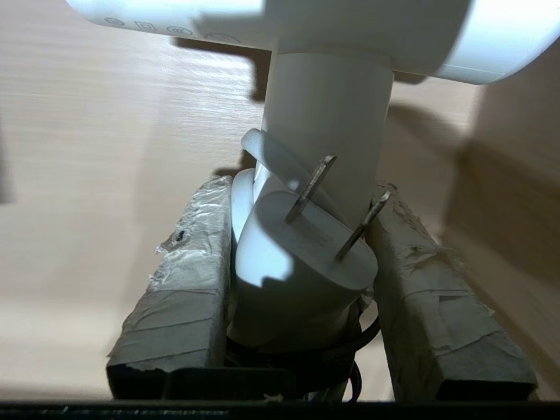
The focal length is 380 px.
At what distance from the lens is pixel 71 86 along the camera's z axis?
173 mm

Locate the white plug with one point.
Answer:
(300, 257)

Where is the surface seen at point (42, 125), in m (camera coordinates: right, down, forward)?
(-0.117, -0.042, 0.179)

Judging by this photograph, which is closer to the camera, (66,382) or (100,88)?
(100,88)

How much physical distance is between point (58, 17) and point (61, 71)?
0.023 m

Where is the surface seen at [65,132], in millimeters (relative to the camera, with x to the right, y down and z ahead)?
(-106, -38, 180)

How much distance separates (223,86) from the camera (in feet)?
0.572

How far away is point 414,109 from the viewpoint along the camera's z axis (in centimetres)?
18.5

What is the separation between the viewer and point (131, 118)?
0.585 feet

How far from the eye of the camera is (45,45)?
16.6 centimetres

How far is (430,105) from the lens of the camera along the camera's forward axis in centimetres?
18.5

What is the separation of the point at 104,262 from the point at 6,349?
0.098 metres

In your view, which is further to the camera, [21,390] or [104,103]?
[21,390]

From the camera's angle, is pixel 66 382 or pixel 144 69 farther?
pixel 66 382

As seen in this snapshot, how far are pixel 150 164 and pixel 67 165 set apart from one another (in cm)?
4.3

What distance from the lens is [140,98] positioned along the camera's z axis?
0.175m

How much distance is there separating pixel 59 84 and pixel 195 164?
7.3cm

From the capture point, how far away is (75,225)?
0.199 meters
